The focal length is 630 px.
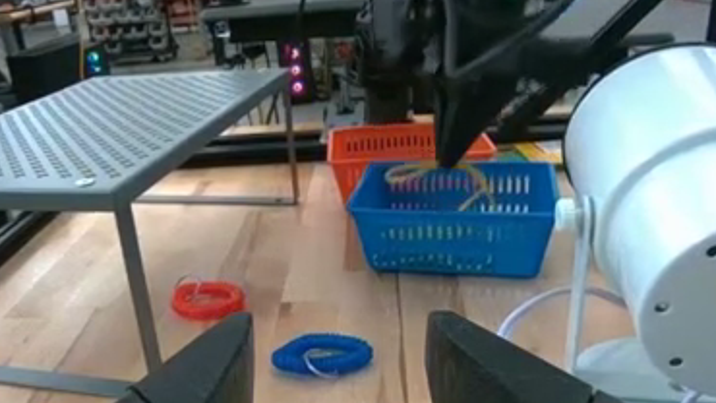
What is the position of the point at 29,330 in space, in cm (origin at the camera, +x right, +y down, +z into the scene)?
(-24.3, 9.5, 43.6)

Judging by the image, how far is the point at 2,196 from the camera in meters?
0.323

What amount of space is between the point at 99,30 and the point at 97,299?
397.3 centimetres

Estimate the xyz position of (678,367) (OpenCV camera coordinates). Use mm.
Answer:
(123, 64, 255)

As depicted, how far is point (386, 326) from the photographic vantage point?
42.5 cm

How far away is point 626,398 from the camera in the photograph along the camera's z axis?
342 millimetres

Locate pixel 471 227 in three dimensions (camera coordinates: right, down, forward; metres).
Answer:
(0.078, 0.019, 0.457)

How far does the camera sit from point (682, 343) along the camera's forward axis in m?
0.251

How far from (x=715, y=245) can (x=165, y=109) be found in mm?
376

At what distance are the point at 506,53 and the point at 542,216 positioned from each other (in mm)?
113

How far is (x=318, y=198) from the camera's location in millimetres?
647

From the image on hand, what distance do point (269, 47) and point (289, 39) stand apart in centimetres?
13.5

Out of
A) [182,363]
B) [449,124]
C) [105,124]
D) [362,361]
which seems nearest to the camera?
[182,363]

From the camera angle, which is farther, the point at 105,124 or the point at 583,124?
the point at 105,124

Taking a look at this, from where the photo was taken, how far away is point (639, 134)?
0.295m

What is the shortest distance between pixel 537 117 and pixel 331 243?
323mm

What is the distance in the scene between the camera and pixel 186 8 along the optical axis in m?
4.122

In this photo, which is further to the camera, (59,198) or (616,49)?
(616,49)

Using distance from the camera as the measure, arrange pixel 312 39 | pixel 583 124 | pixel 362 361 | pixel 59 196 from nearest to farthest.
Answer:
pixel 59 196, pixel 583 124, pixel 362 361, pixel 312 39

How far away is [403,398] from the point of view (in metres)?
0.357

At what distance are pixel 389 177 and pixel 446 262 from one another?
4.56 inches

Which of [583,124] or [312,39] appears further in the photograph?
[312,39]

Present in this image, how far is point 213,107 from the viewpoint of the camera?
0.472m
